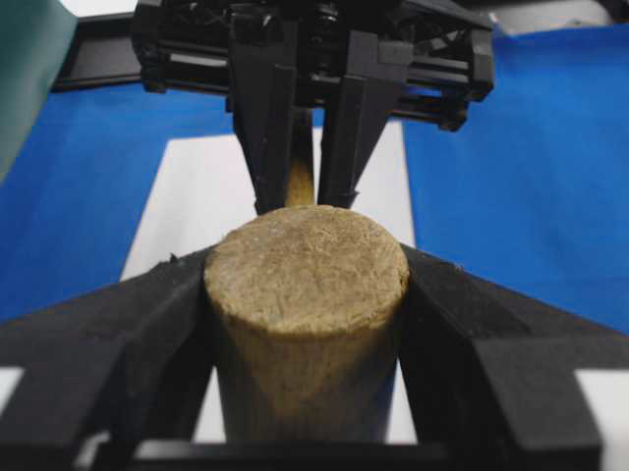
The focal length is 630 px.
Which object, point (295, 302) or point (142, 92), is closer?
point (295, 302)

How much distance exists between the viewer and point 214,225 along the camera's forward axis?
50.2 cm

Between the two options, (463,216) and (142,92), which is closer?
(463,216)

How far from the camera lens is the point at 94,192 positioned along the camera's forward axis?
1.823 feet

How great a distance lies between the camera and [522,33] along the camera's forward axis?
2.164 ft

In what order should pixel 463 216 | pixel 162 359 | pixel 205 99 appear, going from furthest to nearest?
pixel 205 99, pixel 463 216, pixel 162 359

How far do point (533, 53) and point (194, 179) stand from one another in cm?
37.0

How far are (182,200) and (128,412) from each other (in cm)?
44.6

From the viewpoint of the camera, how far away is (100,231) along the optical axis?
1.697ft

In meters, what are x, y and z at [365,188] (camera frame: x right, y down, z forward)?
(0.050, -0.036, 0.513)

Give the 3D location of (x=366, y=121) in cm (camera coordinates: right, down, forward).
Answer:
(2.3, -4.2, 23.4)

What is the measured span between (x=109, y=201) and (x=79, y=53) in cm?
31.3

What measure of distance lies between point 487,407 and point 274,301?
4.6cm

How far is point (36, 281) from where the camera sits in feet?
1.578

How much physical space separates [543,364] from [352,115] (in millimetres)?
157

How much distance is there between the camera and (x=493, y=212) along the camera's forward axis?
0.480m

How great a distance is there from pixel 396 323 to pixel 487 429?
0.124 ft

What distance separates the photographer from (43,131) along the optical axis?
25.26 inches

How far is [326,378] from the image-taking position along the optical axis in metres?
0.118

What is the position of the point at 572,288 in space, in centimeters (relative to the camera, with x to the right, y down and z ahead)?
(18.0, 3.8, 41.8)

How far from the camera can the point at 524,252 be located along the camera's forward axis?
0.446 m

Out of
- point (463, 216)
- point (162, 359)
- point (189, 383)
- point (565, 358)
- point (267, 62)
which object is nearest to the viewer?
point (565, 358)

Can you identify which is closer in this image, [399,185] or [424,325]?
[424,325]
